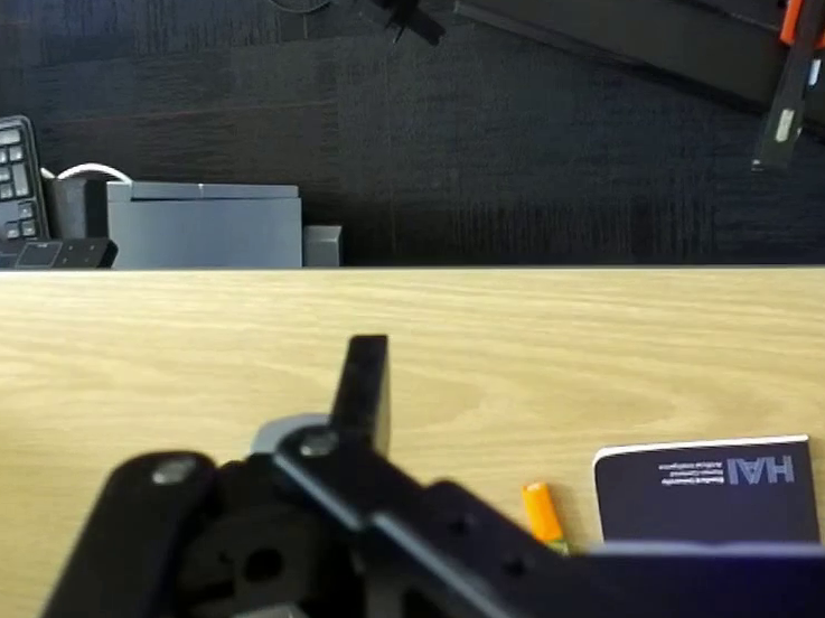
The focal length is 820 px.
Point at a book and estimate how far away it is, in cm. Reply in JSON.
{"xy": [705, 495], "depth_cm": 52.9}
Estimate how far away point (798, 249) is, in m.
1.28
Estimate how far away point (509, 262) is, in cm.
139.5
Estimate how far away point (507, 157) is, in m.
1.38
